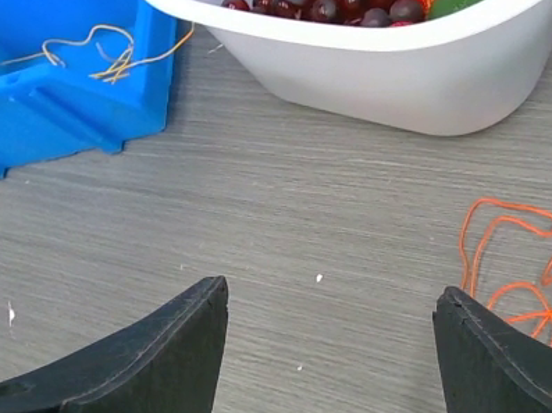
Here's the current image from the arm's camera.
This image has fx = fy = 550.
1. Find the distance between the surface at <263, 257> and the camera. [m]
0.399 m
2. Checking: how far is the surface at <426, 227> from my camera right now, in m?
0.355 m
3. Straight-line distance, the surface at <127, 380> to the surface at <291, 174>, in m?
0.336 m
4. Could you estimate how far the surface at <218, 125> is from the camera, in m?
0.461 m
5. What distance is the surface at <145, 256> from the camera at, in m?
0.444 m
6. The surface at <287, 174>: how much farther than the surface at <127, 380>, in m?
0.331 m
